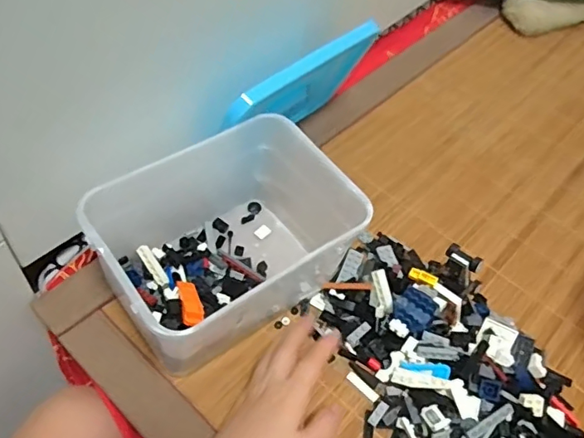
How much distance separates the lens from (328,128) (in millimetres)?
683

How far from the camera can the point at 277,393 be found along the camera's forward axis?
0.403m

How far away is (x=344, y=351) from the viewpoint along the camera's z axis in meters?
0.493

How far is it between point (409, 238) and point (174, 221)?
258 millimetres

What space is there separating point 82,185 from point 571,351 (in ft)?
1.631

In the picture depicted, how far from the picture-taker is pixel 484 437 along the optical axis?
1.432 ft

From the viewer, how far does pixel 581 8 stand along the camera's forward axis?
3.047 feet

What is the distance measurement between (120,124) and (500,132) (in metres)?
0.506

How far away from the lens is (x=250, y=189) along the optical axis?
1.884 ft

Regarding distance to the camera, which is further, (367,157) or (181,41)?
(367,157)

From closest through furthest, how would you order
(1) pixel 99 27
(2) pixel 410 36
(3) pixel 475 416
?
1. (1) pixel 99 27
2. (3) pixel 475 416
3. (2) pixel 410 36

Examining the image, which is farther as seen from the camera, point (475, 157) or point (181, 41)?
point (475, 157)

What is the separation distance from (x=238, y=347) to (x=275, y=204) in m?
0.167

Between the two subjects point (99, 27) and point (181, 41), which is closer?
point (99, 27)

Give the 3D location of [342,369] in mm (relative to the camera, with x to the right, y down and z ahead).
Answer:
(45, 143, 483)

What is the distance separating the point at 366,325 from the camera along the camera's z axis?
0.491 m

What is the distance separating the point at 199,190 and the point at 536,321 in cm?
36.7

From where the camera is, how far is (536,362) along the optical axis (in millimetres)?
501

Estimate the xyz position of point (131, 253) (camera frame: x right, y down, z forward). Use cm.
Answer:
(-16.3, 3.6, 51.1)

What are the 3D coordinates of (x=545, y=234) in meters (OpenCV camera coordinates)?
(0.287, 0.021, 0.625)

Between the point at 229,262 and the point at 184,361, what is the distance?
0.419ft

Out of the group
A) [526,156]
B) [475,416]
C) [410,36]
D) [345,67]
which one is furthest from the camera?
[410,36]

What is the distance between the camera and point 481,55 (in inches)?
32.46
